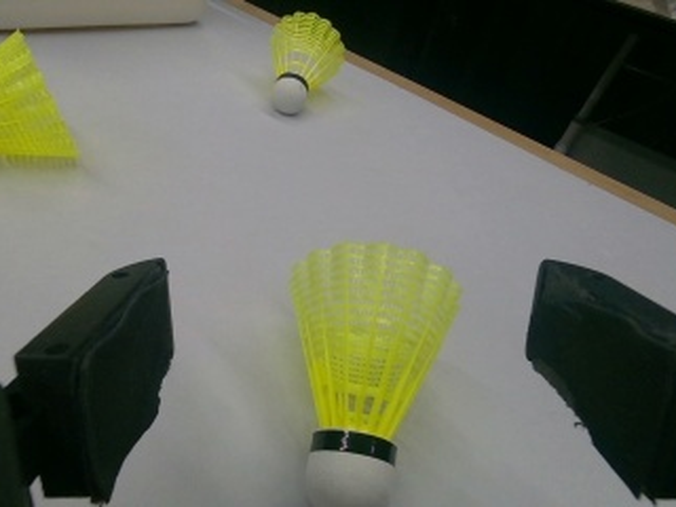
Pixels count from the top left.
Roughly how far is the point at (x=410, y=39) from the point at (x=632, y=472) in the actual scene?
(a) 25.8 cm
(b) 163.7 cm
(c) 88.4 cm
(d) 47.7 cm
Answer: (b)
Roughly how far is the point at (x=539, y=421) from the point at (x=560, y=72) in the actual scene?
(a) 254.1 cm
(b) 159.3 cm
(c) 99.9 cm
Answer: (b)
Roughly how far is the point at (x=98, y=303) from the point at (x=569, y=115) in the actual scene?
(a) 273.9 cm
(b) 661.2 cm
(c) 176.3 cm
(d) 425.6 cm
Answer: (c)
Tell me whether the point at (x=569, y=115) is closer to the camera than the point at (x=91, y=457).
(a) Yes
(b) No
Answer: (b)
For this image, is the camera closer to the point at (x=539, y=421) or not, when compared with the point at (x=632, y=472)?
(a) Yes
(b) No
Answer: (b)
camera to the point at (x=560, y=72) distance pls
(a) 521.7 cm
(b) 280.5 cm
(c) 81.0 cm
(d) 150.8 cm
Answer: (d)
